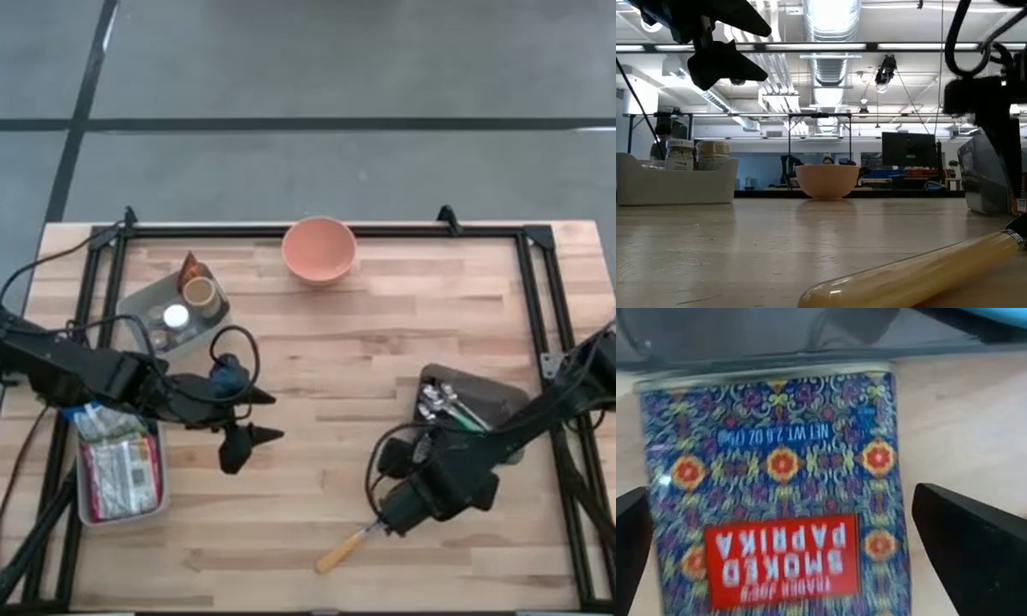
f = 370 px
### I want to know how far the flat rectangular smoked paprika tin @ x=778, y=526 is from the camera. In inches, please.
4 in

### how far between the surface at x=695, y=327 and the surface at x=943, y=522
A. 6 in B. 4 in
B

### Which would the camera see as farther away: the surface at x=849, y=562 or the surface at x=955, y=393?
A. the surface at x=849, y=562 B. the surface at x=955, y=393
B

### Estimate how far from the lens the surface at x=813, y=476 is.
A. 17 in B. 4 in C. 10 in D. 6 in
B

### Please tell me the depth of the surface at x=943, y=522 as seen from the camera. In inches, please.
4 in

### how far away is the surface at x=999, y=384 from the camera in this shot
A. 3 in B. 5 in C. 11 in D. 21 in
B

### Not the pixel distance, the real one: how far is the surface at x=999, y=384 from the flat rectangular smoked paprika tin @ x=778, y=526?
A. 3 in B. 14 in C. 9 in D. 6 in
A

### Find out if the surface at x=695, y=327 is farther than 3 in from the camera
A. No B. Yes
B

